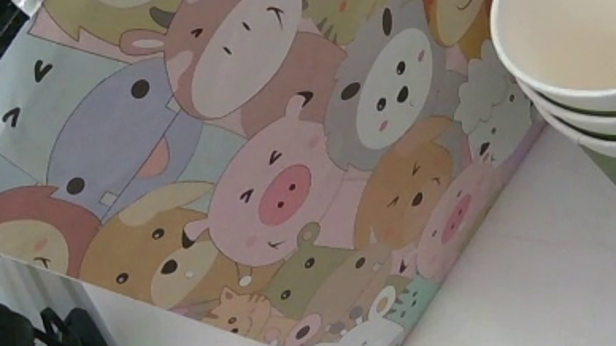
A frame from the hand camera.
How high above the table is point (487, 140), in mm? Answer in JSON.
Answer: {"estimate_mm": 54}
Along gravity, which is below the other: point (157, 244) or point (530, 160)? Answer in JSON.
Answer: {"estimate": "point (530, 160)"}
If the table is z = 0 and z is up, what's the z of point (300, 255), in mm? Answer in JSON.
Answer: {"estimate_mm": 126}
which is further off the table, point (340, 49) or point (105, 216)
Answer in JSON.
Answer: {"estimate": "point (105, 216)"}
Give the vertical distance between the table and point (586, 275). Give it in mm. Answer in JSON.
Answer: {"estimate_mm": 0}
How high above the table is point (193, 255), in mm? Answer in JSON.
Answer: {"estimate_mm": 174}
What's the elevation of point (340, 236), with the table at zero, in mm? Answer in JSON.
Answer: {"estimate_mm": 112}
